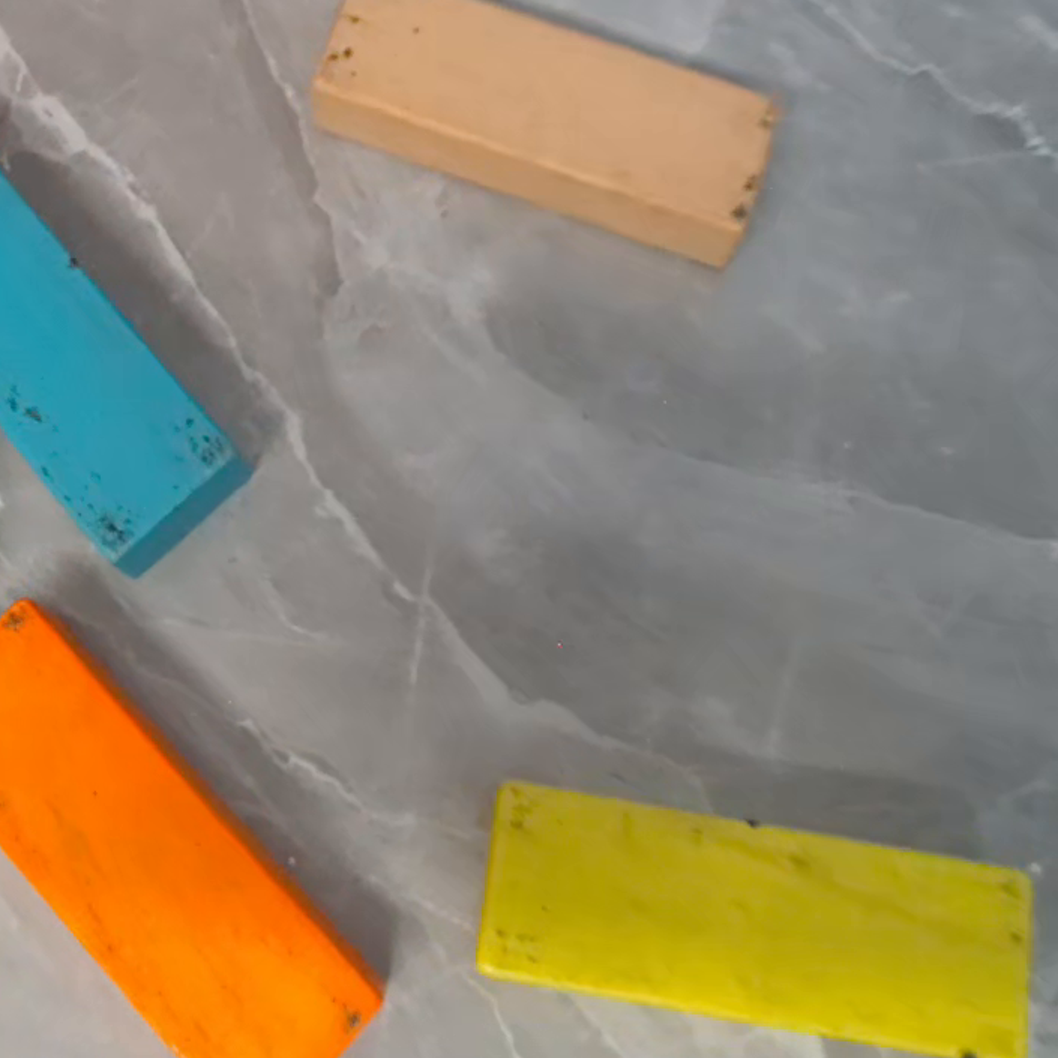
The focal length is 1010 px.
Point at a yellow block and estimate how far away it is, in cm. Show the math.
Position in the image: (757, 922)
Edges: (486, 876), (1031, 973)
Apparent span = sqrt((1031 - 486)^2 + (973 - 876)^2) = 554 px
True span ≈ 9.0 cm
Distance from the camera = focal length * true span / apparent span = 1010 * 9.0 / 554 = 16.4 cm
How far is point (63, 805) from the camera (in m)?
0.173
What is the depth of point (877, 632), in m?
0.191
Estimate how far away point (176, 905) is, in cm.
16.9
